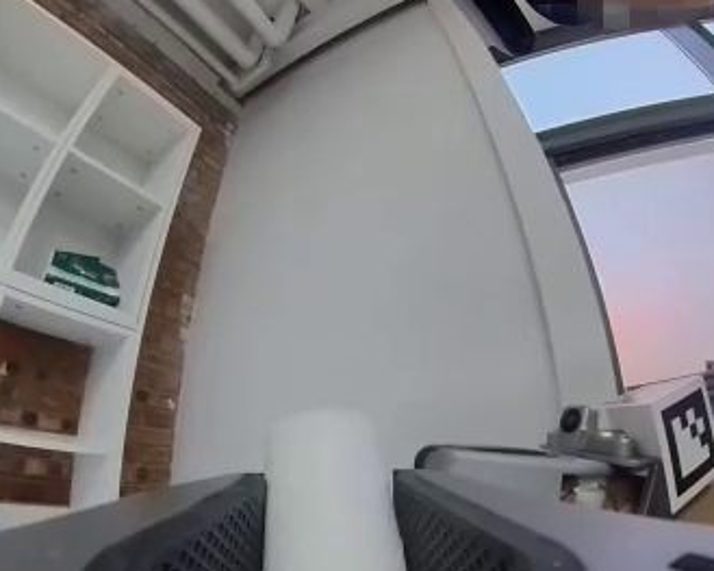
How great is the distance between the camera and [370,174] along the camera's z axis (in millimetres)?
956

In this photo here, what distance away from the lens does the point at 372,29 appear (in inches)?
53.90

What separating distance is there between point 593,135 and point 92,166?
56.37 inches

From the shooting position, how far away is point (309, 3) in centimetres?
142.5

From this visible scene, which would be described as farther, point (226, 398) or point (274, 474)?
point (226, 398)

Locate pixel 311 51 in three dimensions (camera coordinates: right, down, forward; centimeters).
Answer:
(-23.0, -129.3, 158.7)

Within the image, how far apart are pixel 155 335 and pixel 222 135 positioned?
1071 mm

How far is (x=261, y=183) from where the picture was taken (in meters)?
1.230

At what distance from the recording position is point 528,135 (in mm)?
731

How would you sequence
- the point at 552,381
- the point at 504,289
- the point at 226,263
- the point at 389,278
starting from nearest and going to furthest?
the point at 552,381 → the point at 504,289 → the point at 389,278 → the point at 226,263

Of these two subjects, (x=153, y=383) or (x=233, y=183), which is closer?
(x=153, y=383)

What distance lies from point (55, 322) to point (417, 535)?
0.794 meters

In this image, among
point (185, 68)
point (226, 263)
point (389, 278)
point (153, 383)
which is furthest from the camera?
point (185, 68)

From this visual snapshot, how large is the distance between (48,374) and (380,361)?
872mm

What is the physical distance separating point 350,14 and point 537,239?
4.717 ft

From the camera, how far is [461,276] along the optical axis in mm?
695

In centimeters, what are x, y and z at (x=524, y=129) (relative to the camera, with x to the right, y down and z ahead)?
(42.1, -39.3, 74.6)

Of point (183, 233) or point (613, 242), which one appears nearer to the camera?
point (613, 242)

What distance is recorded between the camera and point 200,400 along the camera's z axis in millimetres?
928

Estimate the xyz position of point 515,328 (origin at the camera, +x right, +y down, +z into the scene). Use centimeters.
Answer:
(30.5, 8.1, 59.9)

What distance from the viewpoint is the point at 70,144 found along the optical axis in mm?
549

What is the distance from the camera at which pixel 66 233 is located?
699 millimetres

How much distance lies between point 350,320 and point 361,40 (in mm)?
1377
